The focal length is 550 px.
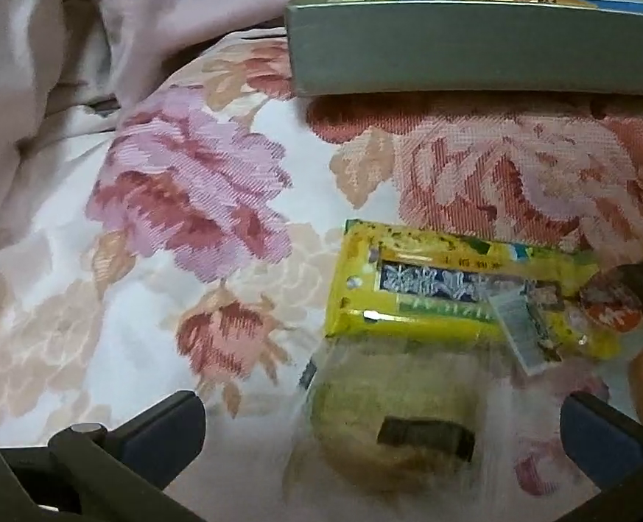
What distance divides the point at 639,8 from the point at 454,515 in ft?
1.41

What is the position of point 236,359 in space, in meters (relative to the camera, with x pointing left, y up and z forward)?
(0.032, -0.036, 0.199)

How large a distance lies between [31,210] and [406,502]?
24.3 centimetres

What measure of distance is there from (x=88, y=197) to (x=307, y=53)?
14.3 centimetres

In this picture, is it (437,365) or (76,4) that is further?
(76,4)

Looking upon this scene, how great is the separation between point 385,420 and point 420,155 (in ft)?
0.40

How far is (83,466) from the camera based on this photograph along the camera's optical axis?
0.08 m

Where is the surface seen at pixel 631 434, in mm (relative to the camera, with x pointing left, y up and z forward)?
(-60, -35, 92)

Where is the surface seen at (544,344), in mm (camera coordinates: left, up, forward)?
(-77, -29, 177)

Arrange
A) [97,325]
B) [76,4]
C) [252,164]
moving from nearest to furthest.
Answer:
1. [97,325]
2. [252,164]
3. [76,4]

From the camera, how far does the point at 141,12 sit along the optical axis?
0.31 m

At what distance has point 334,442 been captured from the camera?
0.518 feet

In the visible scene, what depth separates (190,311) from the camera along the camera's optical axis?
21.5cm

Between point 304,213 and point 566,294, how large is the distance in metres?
0.12

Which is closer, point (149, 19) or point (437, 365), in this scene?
point (437, 365)

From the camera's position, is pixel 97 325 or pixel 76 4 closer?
pixel 97 325

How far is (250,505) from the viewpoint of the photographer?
0.502 ft

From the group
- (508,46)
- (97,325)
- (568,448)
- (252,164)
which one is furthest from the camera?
(252,164)

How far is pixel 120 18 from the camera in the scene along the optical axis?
30.5 cm

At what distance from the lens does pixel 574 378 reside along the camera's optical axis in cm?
17.1

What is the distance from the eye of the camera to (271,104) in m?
0.24

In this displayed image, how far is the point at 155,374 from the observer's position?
0.641 feet

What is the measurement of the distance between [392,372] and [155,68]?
10.33 inches
